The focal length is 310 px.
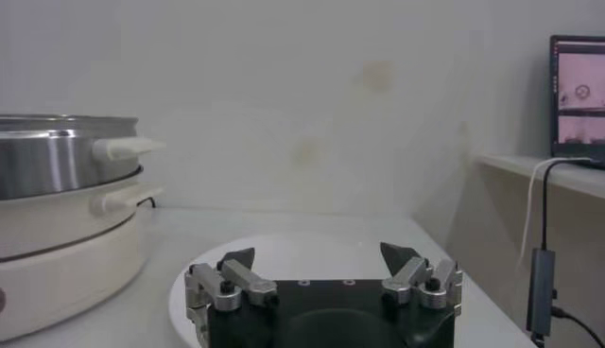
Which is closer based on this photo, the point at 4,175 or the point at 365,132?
the point at 4,175

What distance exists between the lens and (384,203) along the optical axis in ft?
2.437

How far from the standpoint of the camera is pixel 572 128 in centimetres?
63.7

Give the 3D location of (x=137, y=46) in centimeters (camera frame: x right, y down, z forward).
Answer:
(-38.1, -30.2, 70.3)

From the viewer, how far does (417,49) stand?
0.668 m

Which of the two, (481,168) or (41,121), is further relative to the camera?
(481,168)

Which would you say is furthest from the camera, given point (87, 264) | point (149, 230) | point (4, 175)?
point (149, 230)

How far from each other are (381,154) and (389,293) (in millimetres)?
596

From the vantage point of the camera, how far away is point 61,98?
28.63 inches

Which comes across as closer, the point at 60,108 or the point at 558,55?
the point at 558,55

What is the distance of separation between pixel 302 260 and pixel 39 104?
0.737m

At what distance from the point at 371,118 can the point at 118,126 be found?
50.4 centimetres

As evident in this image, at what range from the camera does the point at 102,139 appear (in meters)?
0.349

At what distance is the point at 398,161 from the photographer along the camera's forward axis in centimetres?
72.1

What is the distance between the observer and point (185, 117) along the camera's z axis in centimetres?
72.6

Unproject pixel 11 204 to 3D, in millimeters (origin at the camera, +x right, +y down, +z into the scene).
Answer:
(-274, 23, 289)

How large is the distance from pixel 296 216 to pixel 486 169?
452mm

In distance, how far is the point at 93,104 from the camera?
72.8cm

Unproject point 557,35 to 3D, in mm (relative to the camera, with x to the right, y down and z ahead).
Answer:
(527, -301, 643)

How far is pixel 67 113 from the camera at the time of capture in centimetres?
73.2

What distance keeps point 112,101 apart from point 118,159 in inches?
18.77

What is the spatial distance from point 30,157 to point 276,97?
1.586ft

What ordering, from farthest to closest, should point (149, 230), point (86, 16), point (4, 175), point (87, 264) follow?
point (86, 16) > point (149, 230) > point (87, 264) > point (4, 175)
